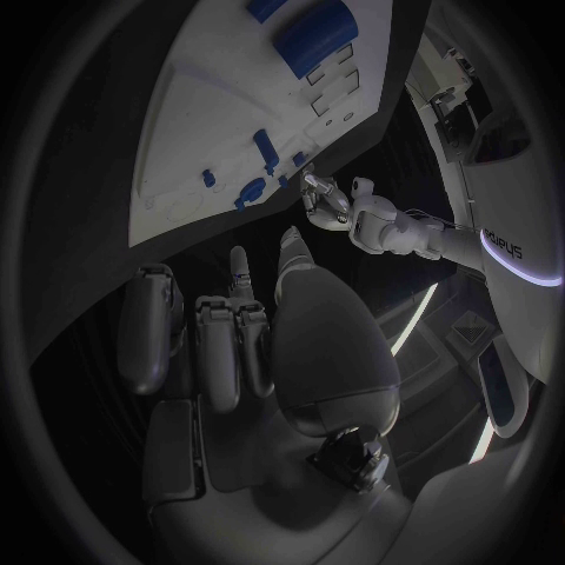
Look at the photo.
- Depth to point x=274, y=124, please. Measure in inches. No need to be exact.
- 6 in
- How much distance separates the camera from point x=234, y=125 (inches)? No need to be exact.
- 5 in
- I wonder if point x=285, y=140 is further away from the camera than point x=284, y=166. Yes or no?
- no
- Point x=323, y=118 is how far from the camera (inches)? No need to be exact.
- 8 in
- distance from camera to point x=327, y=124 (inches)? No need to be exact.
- 9 in
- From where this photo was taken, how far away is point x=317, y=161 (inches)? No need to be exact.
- 16 in
